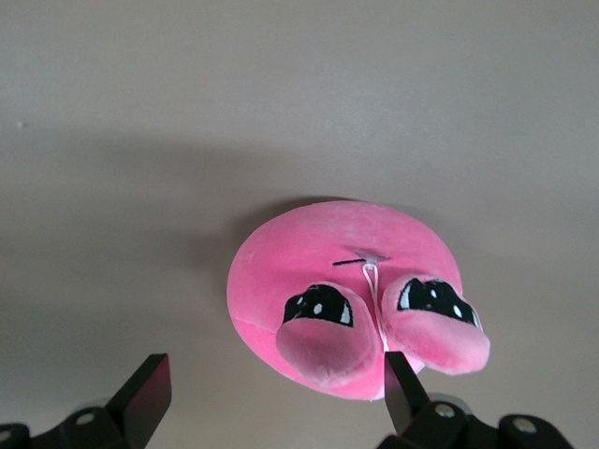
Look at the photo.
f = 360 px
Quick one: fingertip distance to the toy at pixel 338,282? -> 6.4 cm.
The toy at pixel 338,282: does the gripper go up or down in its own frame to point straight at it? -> Up.
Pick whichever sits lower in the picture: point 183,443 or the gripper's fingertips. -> Point 183,443.
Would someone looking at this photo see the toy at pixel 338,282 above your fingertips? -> Yes.
